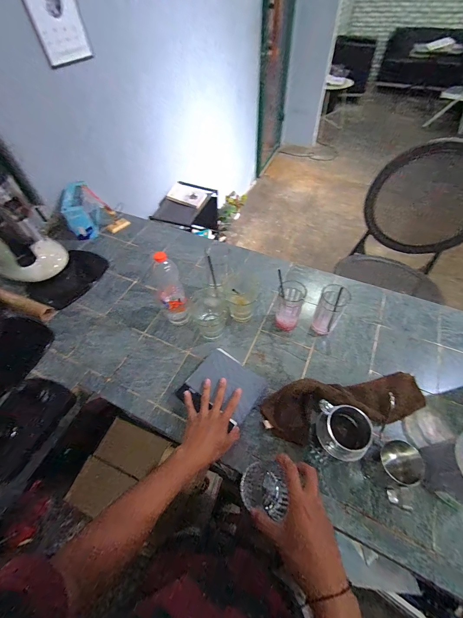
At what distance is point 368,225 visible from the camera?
1.167m

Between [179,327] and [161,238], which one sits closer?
[179,327]

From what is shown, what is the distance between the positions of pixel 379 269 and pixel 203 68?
5.835 ft

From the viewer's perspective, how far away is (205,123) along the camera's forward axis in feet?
6.502

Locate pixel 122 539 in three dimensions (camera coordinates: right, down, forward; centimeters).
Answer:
(-16.4, 34.4, 38.4)

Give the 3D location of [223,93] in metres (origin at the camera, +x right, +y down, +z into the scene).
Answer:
(-0.063, -1.692, 2.015)

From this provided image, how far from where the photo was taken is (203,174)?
2211 millimetres

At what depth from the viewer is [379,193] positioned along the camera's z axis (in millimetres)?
1056

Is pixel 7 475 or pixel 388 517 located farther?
pixel 7 475

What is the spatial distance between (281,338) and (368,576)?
21.61 inches

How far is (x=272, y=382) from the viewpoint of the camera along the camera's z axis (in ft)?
2.092

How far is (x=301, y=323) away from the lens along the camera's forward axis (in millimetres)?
754

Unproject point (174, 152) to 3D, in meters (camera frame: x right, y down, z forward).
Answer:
(-0.412, -1.124, 1.842)

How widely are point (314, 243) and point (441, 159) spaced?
1574 millimetres

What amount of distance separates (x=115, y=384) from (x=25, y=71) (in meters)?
1.139

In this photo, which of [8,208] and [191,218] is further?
[191,218]

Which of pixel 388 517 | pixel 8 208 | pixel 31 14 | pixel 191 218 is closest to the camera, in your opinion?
pixel 388 517

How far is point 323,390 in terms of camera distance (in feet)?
1.949

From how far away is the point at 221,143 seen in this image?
88.42 inches

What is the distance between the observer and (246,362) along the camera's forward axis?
676 millimetres

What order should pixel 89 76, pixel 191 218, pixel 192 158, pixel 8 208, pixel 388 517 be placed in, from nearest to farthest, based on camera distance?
pixel 388 517 → pixel 8 208 → pixel 89 76 → pixel 191 218 → pixel 192 158

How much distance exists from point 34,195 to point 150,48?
3.449ft

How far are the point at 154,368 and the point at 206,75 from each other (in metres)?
2.108
